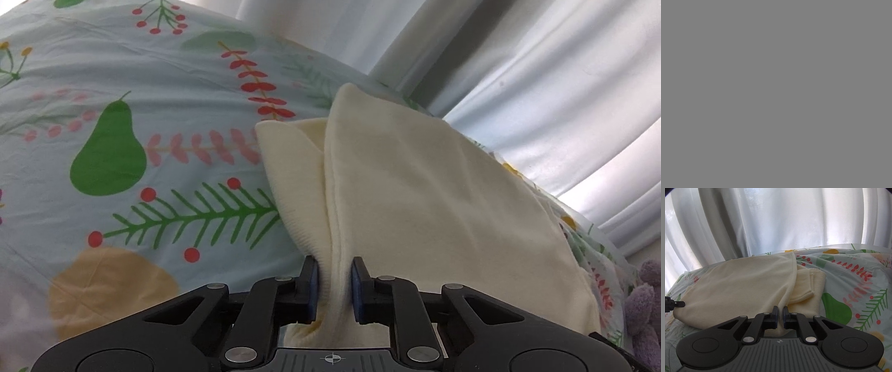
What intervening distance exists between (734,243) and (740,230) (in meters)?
0.070

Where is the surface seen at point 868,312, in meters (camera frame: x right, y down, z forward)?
(0.170, 0.056, 0.146)

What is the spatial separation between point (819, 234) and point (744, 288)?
352 mm

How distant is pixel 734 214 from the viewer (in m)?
0.327

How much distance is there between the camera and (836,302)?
188 mm

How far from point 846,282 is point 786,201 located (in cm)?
32.8

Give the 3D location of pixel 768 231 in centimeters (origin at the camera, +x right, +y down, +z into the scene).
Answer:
(-4.4, -20.9, 38.7)

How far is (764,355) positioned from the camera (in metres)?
0.044

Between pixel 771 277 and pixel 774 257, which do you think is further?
pixel 774 257

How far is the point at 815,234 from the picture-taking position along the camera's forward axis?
1.237 feet

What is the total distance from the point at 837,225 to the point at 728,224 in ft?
1.461

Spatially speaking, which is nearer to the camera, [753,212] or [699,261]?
[753,212]

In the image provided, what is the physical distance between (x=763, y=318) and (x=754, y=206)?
0.392 metres

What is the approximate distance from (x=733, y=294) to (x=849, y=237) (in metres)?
0.463

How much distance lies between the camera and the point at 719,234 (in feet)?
1.207

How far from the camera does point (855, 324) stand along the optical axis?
14.2cm

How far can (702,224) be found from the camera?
1.098ft

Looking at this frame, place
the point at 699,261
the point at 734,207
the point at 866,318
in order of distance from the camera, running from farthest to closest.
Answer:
the point at 699,261
the point at 734,207
the point at 866,318

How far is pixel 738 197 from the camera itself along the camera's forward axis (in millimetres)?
272

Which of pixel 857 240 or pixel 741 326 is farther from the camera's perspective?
pixel 857 240

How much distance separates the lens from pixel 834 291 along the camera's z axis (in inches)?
8.25

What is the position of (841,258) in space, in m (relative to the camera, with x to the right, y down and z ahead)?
(0.182, -0.074, 0.272)

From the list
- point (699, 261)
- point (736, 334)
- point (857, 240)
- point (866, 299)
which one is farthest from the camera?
point (699, 261)
